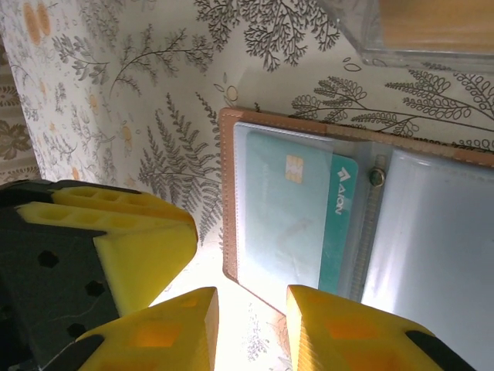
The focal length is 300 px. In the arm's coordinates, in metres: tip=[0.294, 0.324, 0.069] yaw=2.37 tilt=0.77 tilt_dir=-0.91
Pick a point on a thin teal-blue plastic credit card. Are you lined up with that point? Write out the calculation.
Thin teal-blue plastic credit card: pixel (299, 185)
Spot straight below the gripper: (325, 245)
Offset right in the image ~ -0.013 m
Offset up in the image ~ 0.024 m
Image right, in the arm's axes = (cos(yaw), sin(yaw)) = (cos(2.37), sin(2.37)) = (-0.717, 0.697)
Image up, in the arm's axes = (-sin(yaw), cos(yaw)) = (-0.697, -0.717)
Move = offset right * image right + offset up * image up = -0.013 * (-0.717, 0.697) + 0.024 * (-0.697, -0.717) = (-0.007, -0.026) m
Goal = tip + move = (0.294, 0.324) + (-0.007, -0.026) = (0.287, 0.298) m
Distance to move = sqrt((-0.007)**2 + (-0.026)**2) = 0.027 m
Lined up (within 0.02 m)? 0.027 >= 0.02, so no
